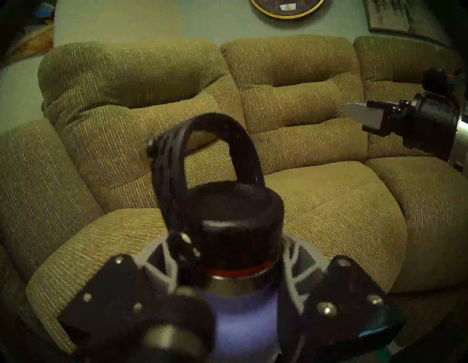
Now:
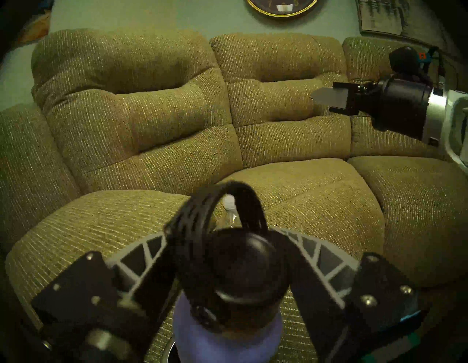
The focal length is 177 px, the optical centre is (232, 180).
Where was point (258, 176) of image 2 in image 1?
[277, 183]
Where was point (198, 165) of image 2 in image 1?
[216, 176]
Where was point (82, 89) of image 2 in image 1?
[96, 105]
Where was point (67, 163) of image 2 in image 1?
[86, 181]
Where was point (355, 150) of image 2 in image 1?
[372, 152]
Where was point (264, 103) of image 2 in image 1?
[278, 108]
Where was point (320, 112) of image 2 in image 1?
[336, 116]
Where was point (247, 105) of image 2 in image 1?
[262, 112]
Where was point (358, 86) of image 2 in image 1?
[393, 107]
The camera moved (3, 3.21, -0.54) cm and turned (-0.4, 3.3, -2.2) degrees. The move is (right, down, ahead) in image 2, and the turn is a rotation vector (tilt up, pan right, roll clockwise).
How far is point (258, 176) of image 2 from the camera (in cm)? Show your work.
In image 1: (277, 183)
Lens distortion: small
Without the rotation = (277, 183) rotated by (0.4, -3.3, 2.2) degrees = (266, 183)
Parallax in x = 266 − 258 = 8 px, too small to triangulate
Estimated depth ≈ 69.1 cm
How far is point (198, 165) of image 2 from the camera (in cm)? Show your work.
In image 1: (216, 176)
Lens distortion: small
Without the rotation = (216, 176) rotated by (0.4, -3.3, 2.2) degrees = (206, 174)
Parallax in y = 174 − 165 = 9 px, too small to triangulate
Estimated depth ≈ 64.5 cm
